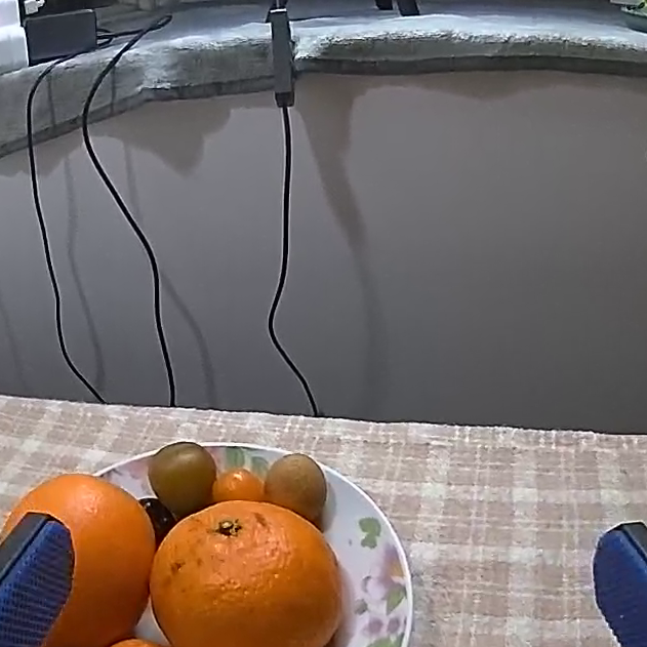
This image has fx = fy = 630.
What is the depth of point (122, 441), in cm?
35.9
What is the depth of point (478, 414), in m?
0.56
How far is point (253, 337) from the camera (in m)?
0.56
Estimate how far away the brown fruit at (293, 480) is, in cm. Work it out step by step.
Physical size ≈ 2.7 cm
Edges: (269, 469), (326, 497)
Size in the image = √((326 - 269)² + (497 - 469)²) = 64 px
Depth = focal length · physical size / size in the image = 630 · 2.7 / 64 = 26.6 cm
